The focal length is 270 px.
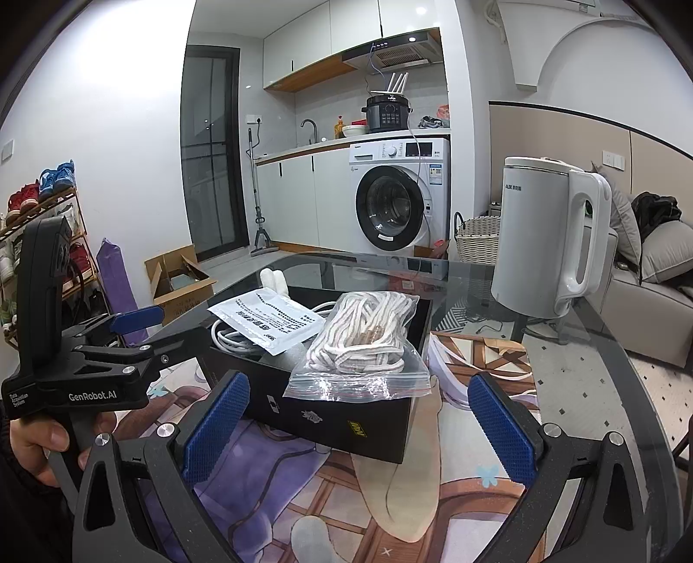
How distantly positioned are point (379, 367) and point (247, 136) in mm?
2634

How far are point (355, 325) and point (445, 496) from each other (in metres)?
0.137

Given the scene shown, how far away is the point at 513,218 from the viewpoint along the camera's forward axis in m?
0.322

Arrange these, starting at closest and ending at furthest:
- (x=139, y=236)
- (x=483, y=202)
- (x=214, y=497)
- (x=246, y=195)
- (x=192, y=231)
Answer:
(x=214, y=497) < (x=139, y=236) < (x=483, y=202) < (x=192, y=231) < (x=246, y=195)

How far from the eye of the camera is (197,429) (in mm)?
65

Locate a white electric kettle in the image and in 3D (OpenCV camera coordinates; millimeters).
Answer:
(550, 238), at (256, -82, 282)

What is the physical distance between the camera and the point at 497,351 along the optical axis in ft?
0.877

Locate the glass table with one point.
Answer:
[607, 347]

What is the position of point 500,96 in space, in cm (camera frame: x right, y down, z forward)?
(94.7, -137.0, 120.0)

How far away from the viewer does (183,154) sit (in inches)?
63.48

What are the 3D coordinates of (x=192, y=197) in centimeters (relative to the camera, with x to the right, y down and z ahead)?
(-142.2, -87.8, 182.3)

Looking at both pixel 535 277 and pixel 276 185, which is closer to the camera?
pixel 535 277

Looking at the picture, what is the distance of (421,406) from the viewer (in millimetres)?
212

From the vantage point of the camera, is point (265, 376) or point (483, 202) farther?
point (483, 202)

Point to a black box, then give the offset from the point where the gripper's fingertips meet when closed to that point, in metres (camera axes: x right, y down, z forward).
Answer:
[329, 416], offset (-0.020, 0.038, 0.029)

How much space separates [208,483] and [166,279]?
1.286 m

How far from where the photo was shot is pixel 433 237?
4.503 feet

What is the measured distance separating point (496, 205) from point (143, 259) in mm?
2032

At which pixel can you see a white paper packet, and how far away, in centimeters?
(269,323), 19.4 centimeters

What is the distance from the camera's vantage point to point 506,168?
12.34 inches

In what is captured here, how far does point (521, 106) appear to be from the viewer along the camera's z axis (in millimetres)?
1148
